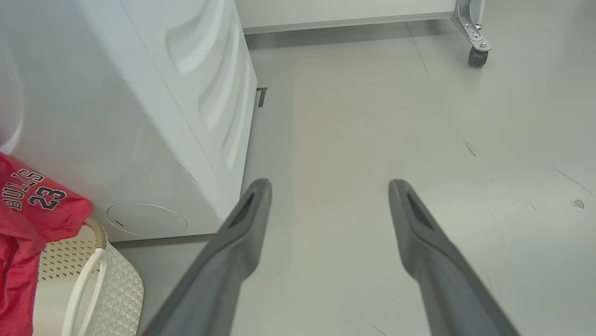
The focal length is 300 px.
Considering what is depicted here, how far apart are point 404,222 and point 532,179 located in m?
0.567

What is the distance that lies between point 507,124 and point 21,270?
2.641 ft

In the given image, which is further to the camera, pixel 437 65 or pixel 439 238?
pixel 437 65

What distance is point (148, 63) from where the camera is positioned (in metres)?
0.292

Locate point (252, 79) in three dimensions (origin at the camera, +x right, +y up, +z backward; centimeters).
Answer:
(-10.6, 20.6, -69.7)

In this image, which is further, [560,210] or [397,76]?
[397,76]

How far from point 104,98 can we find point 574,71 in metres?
0.953

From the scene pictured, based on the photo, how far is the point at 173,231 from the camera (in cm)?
47.4

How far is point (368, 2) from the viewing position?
2.529ft

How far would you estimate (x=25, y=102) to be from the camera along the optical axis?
27.8 centimetres

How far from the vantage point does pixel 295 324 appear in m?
0.407

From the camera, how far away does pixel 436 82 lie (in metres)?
0.704

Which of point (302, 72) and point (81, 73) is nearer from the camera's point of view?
point (81, 73)

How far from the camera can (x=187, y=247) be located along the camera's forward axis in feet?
1.651

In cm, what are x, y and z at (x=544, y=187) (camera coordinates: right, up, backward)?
(42.8, -3.4, -48.8)

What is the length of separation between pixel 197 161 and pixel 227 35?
28.0cm

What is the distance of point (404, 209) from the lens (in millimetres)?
88

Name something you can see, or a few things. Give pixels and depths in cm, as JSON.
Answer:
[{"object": "caster", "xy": [476, 57], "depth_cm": 70.9}]
